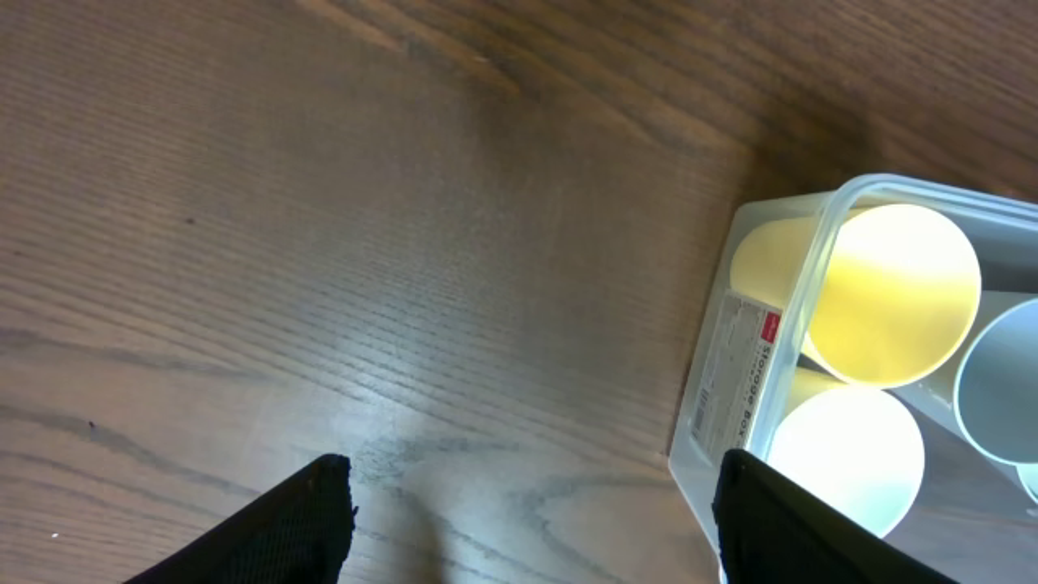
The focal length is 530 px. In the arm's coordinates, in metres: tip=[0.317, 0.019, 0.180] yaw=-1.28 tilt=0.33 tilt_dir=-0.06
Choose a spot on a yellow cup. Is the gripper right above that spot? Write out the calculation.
Yellow cup: at (899, 299)
Going straight down, the gripper lands at: (479, 302)
Error right in the picture: about 0.184 m
Error up in the picture: about 0.012 m
Picture right, in the arm's axes = (cos(yaw), sin(yaw)) = (cos(-1.28), sin(-1.28)) = (0.287, -0.958)
Picture up, in the arm's axes = (-sin(yaw), cos(yaw)) = (0.958, 0.287)
Move = error right * picture right + error up * picture up = 0.184 * (0.287, -0.958) + 0.012 * (0.958, 0.287) = (0.064, -0.173) m
Target = tip + move = (0.317, 0.019) + (0.064, -0.173) = (0.381, -0.154) m
Distance to move = sqrt(0.064^2 + (-0.173)^2) = 0.184 m
Lined up (within 0.02 m)? 0.184 >= 0.02, so no
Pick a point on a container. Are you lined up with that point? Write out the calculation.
Container: at (751, 333)
Going straight down, the gripper lands at: (479, 302)
Error right in the picture: about 0.118 m
Error up in the picture: about -0.004 m
Picture right, in the arm's axes = (cos(yaw), sin(yaw)) = (cos(-1.28), sin(-1.28)) = (0.287, -0.958)
Picture up, in the arm's axes = (-sin(yaw), cos(yaw)) = (0.958, 0.287)
Move = error right * picture right + error up * picture up = 0.118 * (0.287, -0.958) + (-0.004) * (0.958, 0.287) = (0.030, -0.114) m
Target = tip + move = (0.317, 0.019) + (0.030, -0.114) = (0.347, -0.095) m
Distance to move = sqrt(0.030^2 + (-0.114)^2) = 0.118 m
Lined up (within 0.02 m)? 0.118 >= 0.02, so no
